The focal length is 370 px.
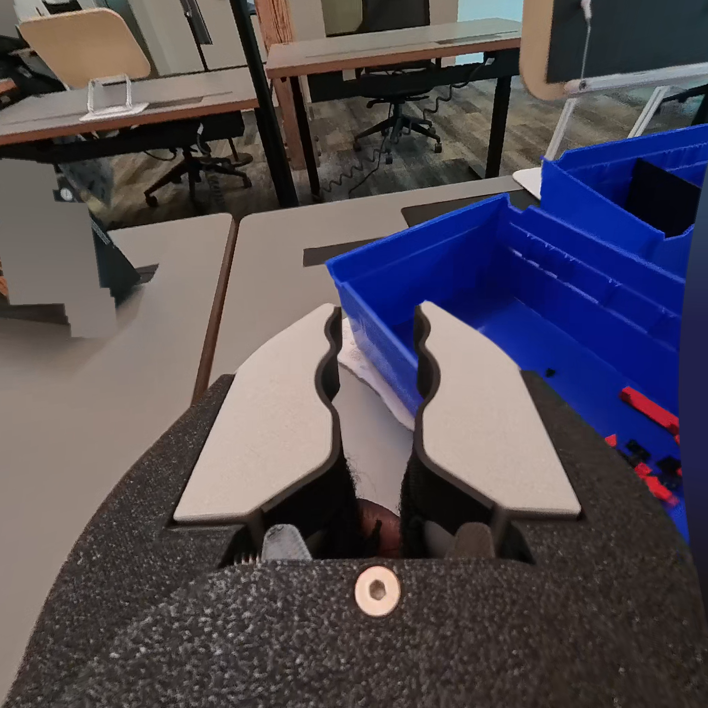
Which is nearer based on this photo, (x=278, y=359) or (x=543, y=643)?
(x=543, y=643)

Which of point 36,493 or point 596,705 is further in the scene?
point 36,493

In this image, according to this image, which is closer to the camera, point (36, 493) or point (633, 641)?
point (633, 641)

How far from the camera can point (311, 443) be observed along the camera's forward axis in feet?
0.25

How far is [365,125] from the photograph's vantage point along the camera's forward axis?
319.8 cm

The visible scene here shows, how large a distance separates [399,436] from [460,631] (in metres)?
0.28

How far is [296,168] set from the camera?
2658 millimetres

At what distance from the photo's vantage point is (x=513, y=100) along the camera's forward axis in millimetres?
3269

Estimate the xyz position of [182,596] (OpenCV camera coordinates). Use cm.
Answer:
(-2.3, 3.2, 5.3)

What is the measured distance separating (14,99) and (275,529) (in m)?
2.88

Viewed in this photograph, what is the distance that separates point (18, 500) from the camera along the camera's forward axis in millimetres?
321

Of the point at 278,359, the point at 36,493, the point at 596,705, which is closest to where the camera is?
the point at 596,705

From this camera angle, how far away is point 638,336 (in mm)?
303

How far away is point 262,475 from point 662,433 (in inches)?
13.62

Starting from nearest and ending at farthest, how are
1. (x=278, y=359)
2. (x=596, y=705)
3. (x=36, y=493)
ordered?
(x=596, y=705) < (x=278, y=359) < (x=36, y=493)

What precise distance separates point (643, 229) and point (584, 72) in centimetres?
29.2

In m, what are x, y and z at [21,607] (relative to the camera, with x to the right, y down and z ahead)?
(-0.214, 0.162, 0.267)

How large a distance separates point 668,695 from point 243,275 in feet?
1.78

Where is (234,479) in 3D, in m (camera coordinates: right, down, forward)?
(-0.022, 0.023, 0.072)

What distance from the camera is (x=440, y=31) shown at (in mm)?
1659

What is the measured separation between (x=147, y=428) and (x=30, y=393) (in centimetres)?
15.3

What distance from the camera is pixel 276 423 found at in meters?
0.08

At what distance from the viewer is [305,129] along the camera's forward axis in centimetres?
180.0
